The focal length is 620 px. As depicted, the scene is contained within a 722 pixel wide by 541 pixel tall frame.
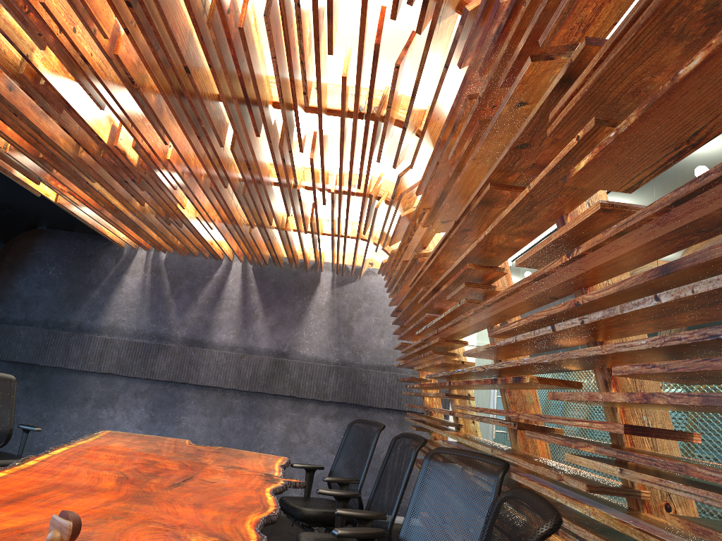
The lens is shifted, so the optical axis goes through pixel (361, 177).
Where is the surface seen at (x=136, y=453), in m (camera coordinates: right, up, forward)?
(-1.67, -2.05, 4.60)

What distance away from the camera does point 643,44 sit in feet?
4.50

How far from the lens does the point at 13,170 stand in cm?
557

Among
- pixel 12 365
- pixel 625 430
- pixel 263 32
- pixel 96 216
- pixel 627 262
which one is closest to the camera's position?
pixel 625 430

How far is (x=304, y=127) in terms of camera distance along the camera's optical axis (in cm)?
405

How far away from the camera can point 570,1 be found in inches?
65.3

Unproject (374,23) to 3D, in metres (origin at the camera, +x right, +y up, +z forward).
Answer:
(0.08, 0.94, 3.78)

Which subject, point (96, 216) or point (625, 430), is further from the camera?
point (96, 216)

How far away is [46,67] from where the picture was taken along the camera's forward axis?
353 centimetres

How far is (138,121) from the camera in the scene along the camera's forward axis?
412cm

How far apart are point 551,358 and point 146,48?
94.6 inches

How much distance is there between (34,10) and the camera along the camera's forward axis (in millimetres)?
2854

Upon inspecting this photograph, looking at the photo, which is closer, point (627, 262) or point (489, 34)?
point (627, 262)

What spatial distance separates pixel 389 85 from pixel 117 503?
3.04 m

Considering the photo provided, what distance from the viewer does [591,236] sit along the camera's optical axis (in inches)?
74.5

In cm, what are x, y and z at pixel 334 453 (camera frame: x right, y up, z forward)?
(-33, -347, 778)

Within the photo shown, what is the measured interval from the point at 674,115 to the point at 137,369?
26.2ft

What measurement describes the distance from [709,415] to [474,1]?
2.29 metres

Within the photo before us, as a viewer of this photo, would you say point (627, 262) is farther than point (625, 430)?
Yes

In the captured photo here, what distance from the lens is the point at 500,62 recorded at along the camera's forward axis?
228 cm

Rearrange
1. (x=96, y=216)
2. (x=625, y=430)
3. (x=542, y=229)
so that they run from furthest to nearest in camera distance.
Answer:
1. (x=96, y=216)
2. (x=542, y=229)
3. (x=625, y=430)

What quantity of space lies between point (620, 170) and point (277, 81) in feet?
6.51

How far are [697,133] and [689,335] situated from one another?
45cm
